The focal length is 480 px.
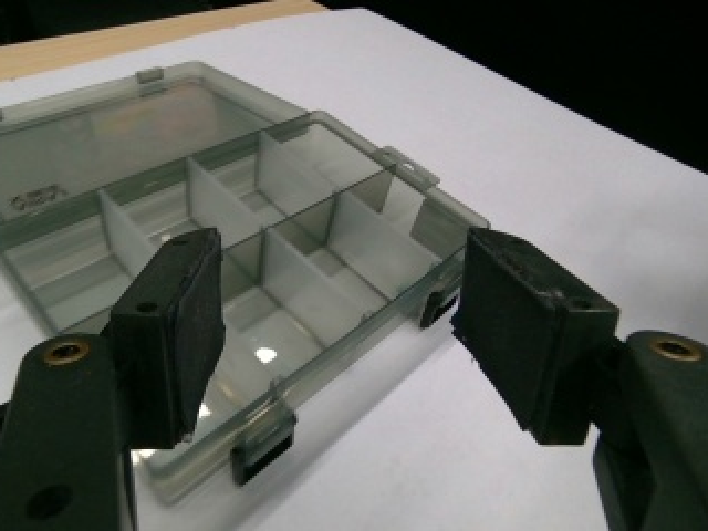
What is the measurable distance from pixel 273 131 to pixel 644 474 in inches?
9.94

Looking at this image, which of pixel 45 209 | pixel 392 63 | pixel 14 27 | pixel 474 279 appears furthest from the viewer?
pixel 14 27

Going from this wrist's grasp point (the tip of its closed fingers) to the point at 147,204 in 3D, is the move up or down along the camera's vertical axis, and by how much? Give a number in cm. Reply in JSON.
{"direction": "up", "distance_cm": 3.4}

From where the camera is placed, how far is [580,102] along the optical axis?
0.599m

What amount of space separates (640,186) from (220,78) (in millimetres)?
342

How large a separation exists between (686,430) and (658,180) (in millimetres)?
426

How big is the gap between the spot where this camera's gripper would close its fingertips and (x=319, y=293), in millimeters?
100

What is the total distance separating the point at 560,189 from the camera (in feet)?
1.231

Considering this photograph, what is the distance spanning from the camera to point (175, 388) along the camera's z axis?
0.236 ft

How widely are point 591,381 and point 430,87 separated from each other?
419 mm

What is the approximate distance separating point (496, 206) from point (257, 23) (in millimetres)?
307

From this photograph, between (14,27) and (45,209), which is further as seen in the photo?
(14,27)

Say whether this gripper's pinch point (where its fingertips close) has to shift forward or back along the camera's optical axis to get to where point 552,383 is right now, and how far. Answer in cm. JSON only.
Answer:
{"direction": "back", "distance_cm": 3.3}

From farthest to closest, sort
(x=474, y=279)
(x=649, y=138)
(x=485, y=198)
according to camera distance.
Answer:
(x=649, y=138) → (x=485, y=198) → (x=474, y=279)

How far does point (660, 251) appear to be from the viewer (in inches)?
13.62

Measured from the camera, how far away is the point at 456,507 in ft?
0.631

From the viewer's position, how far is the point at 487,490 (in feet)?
0.658

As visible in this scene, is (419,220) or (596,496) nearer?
(596,496)

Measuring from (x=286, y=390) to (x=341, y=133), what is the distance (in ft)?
0.583

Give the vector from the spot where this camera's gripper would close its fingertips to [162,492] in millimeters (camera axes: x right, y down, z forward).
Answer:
(-64, 74, 43)

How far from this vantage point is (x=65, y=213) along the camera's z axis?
0.205 metres

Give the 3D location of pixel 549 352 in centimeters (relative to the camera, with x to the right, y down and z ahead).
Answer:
(3.0, 1.4, 7.8)

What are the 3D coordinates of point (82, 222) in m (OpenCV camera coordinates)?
(-0.128, -0.020, 0.216)

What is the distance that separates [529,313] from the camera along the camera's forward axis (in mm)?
82

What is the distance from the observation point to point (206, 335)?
0.089 metres

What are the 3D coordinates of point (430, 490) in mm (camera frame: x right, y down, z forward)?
(30, 90, 195)

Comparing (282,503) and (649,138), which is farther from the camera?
(649,138)
